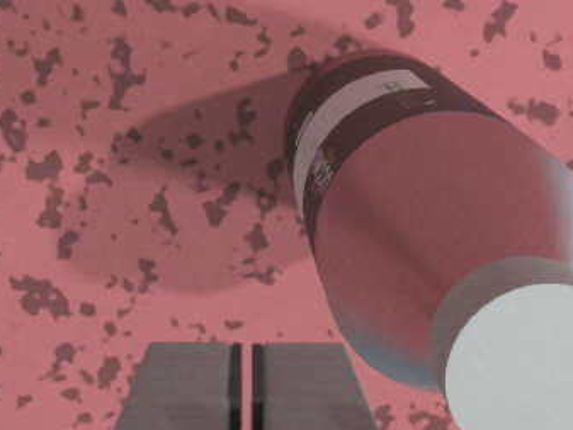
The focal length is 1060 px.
The spot at pixel [553, 277] has a depth from the camera of 16.4 cm.
The bottle at [459, 255] lies at roughly 18.2 cm from the camera.
Checking the spot at pixel [454, 401] against the spot at pixel [415, 63], the farther from the camera turns out to be the spot at pixel [415, 63].
Of the spot at pixel [276, 233] and the spot at pixel [425, 107], the one in front from the camera's view is the spot at pixel [425, 107].
Out of the spot at pixel [476, 228] and the spot at pixel [534, 80], the one further from the camera is the spot at pixel [534, 80].
The bottle at [459, 255] lies at a distance from the spot at pixel [454, 401] of about 2.8 cm.
